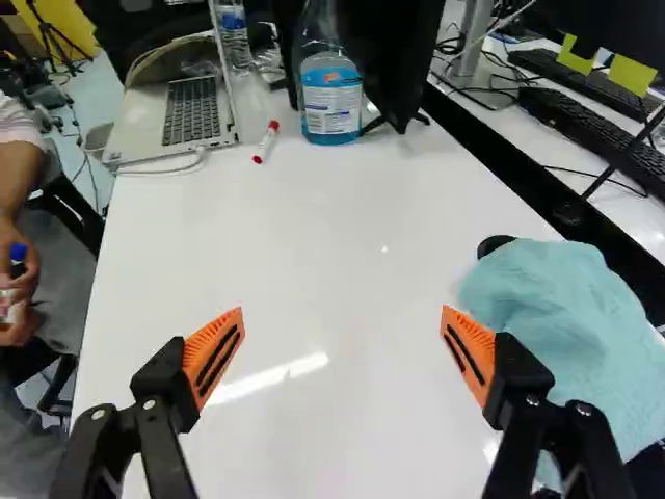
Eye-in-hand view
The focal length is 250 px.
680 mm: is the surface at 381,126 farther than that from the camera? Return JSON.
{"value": false}
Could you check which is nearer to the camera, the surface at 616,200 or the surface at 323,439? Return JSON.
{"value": "surface at 323,439"}
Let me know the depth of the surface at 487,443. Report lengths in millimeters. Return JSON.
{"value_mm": 211}
